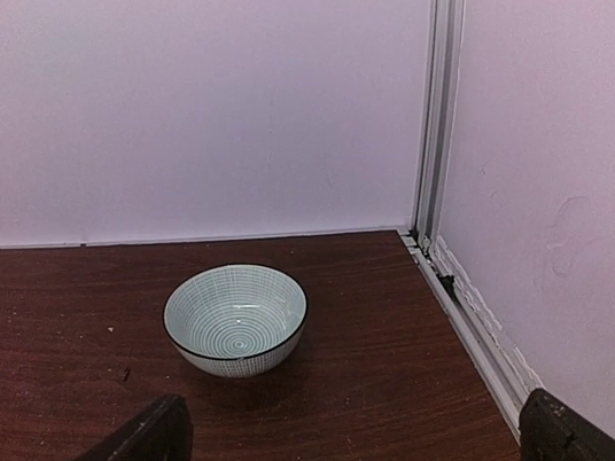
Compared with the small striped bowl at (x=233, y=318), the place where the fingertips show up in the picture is lower.
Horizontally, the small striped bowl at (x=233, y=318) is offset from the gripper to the left.
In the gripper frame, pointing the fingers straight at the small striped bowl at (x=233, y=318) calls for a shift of 0.098 metres to the left and 0.119 metres down.
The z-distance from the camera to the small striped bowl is 0.309 metres.
